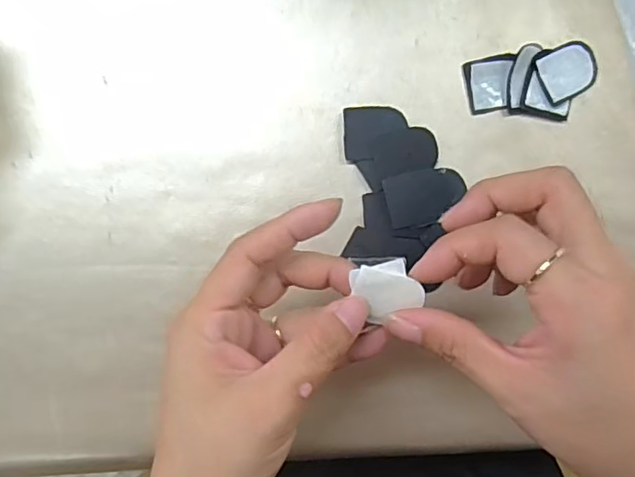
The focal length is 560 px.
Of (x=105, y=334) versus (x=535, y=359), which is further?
(x=105, y=334)

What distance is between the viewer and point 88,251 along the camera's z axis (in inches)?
11.85

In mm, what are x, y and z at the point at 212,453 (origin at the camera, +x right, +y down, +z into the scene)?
(-39, 79, 206)

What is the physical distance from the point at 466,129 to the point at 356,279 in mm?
121

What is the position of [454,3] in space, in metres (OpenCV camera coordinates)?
(0.073, -0.124, 0.297)

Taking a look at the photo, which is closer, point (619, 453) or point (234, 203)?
point (619, 453)

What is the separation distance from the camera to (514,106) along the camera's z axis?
0.970 ft

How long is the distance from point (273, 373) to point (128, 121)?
0.549 ft

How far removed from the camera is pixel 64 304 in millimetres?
306

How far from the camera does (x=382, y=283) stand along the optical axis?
229 millimetres

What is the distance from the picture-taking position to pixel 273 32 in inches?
11.82

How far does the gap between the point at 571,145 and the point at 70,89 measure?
0.887 ft

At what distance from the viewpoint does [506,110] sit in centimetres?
29.8

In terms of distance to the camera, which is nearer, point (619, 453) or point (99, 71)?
point (619, 453)

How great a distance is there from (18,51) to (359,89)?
18.2cm

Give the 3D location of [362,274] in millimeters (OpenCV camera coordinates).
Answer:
(18, 15, 228)

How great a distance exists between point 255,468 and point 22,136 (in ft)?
0.71

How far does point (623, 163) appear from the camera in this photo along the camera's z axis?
0.30 meters

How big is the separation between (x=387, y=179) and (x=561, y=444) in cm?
14.8

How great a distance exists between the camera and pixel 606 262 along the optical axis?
0.20 m

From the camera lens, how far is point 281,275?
0.24m
